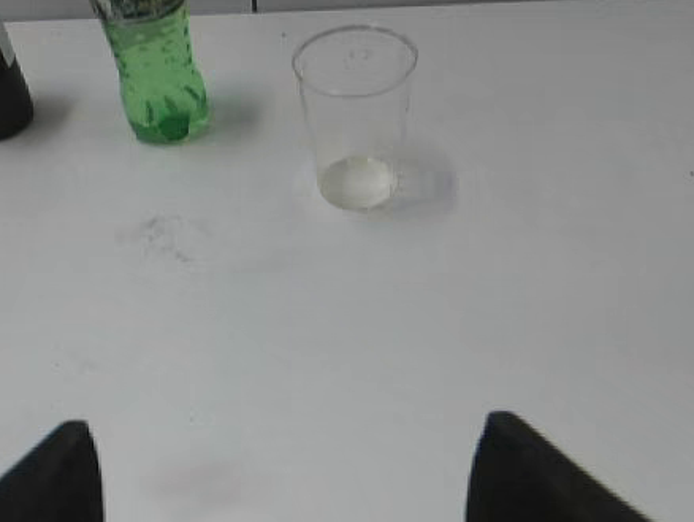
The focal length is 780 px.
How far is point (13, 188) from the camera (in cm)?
54.7
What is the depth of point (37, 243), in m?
0.508
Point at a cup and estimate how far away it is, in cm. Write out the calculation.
Pixel: (352, 70)
Edge pixels: (331, 203), (360, 26)
Apparent size = √((360 - 331)² + (203 - 26)²) = 179 px
Real size ≈ 10.8 cm
Depth = focal length · real size / apparent size = 780 · 10.8 / 179 = 47.1 cm
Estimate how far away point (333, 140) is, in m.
0.466
